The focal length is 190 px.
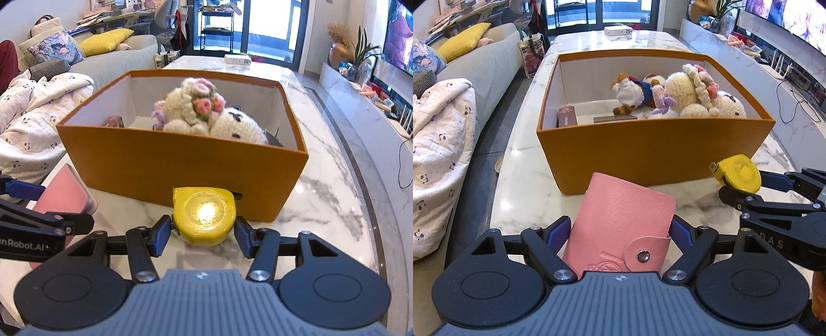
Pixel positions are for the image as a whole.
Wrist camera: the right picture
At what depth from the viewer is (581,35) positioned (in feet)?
2.379

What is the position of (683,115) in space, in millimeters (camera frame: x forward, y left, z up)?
(194, -68, 63)

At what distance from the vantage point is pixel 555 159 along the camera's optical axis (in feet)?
0.624

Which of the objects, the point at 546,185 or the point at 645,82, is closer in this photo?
the point at 546,185

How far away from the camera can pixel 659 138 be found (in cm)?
19.0

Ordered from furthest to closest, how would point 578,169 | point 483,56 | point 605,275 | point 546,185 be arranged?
1. point 483,56
2. point 546,185
3. point 578,169
4. point 605,275

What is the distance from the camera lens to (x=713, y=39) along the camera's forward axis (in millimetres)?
1416

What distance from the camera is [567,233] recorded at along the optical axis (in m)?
0.132

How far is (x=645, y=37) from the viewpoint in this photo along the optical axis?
708mm

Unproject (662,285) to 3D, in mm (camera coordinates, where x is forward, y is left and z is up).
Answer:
(55, -14, -37)

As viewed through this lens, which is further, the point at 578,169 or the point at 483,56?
the point at 483,56

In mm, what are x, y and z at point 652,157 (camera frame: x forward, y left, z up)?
(213, -36, 18)

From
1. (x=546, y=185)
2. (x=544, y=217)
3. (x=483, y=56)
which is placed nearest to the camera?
(x=544, y=217)

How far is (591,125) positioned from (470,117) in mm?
651

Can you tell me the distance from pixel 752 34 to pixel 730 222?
1949 mm

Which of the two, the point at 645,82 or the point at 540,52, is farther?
the point at 540,52

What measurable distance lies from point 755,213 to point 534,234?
0.148m

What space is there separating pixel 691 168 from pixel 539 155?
0.234 meters

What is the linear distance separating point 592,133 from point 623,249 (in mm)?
102

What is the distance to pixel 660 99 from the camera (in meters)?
0.203

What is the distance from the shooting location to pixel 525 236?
0.278 ft

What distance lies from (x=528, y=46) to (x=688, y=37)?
1.913 meters

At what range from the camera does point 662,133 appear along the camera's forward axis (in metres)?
0.184
